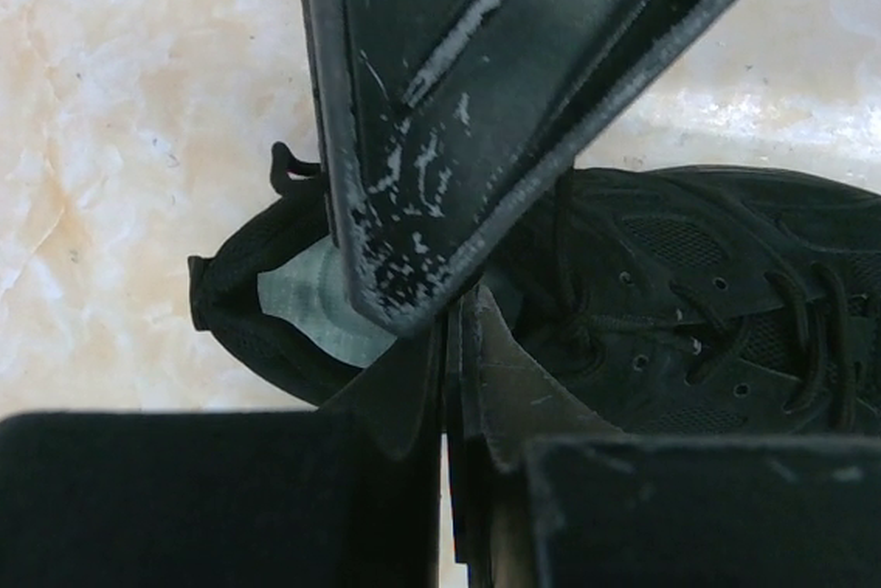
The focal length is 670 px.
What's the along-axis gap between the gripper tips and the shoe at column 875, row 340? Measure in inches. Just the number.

0.4

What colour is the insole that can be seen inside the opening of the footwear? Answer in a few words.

Pale grey-green

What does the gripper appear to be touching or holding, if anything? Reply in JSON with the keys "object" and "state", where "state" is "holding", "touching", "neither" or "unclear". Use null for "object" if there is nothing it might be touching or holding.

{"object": "shoe", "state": "unclear"}

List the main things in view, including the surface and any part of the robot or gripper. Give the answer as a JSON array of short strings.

["black lace-up shoe", "black gripper with scuffed parts", "cream marbled surface"]

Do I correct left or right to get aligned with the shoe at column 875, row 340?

right

